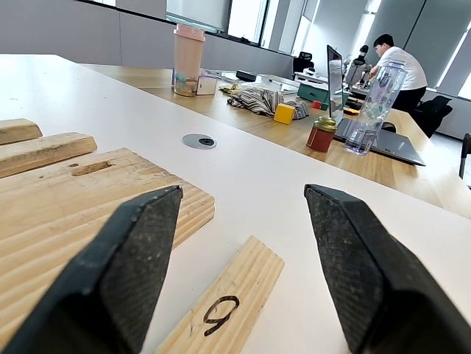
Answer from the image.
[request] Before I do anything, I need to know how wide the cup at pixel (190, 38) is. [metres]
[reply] Something like 0.073 metres.
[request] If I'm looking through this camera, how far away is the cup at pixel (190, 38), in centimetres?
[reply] The camera is 60.2 centimetres from the cup at pixel (190, 38).
